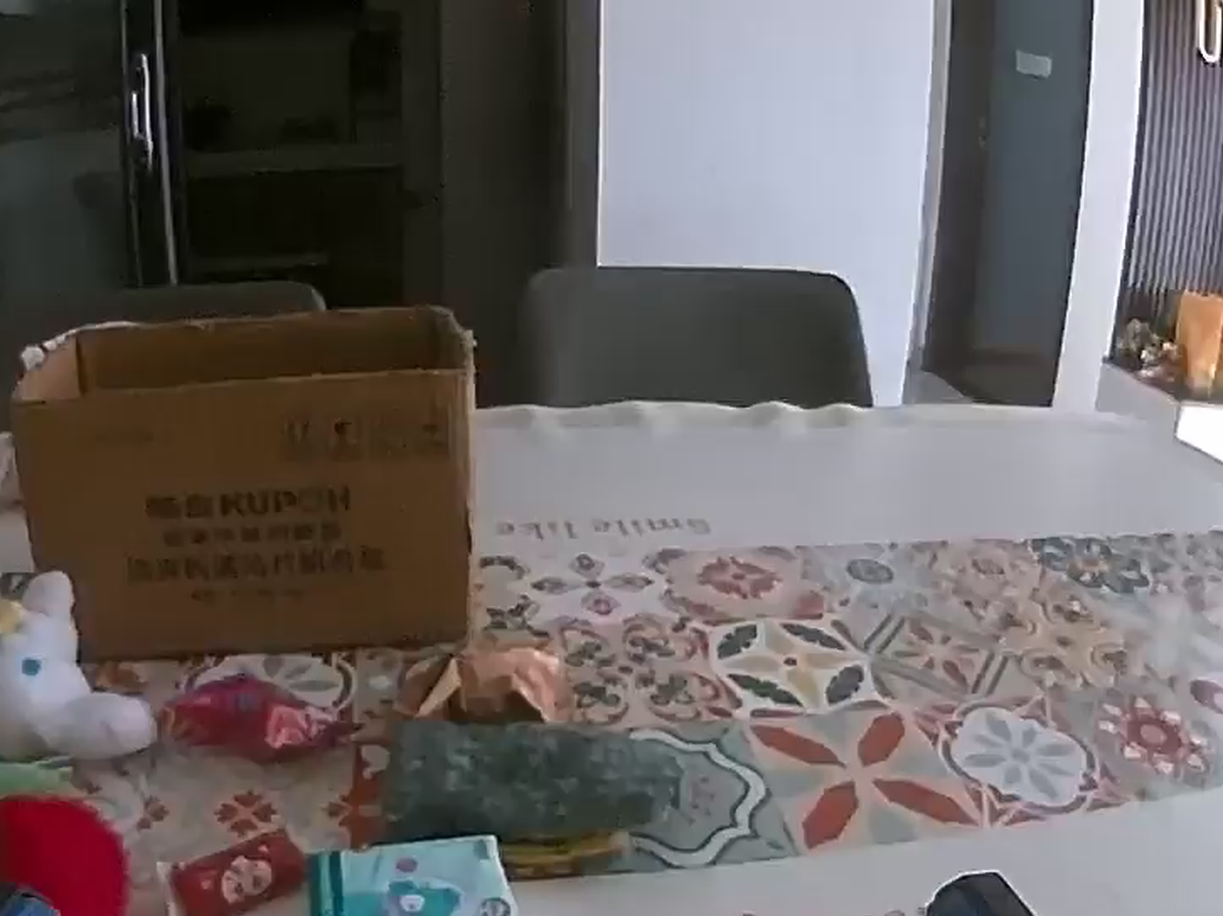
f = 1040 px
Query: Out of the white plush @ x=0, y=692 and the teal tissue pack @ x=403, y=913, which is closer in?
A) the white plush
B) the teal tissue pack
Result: B
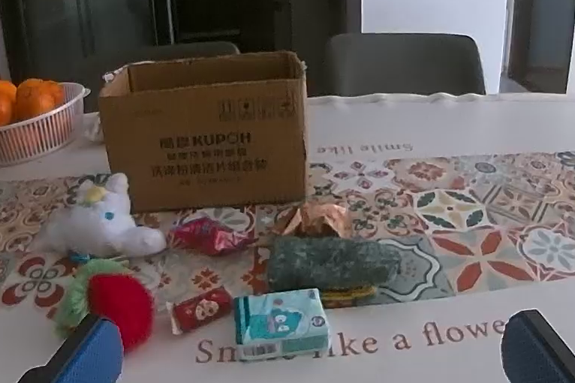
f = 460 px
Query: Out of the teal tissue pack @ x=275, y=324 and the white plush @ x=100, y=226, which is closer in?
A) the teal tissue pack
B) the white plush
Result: A
